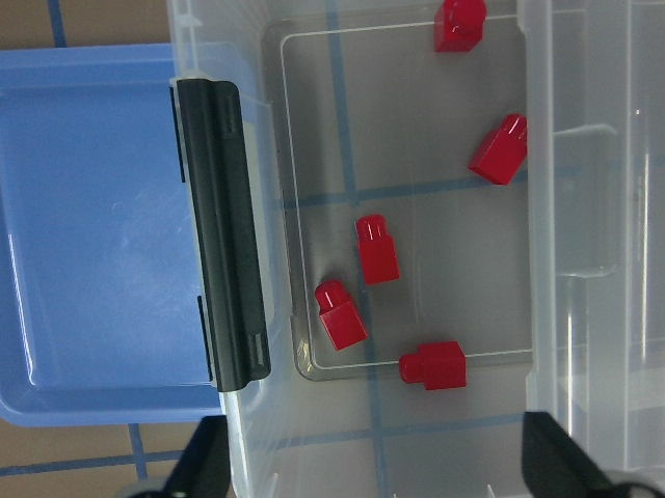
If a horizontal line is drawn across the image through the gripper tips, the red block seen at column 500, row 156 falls above it.
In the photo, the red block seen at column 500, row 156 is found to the right of the gripper.
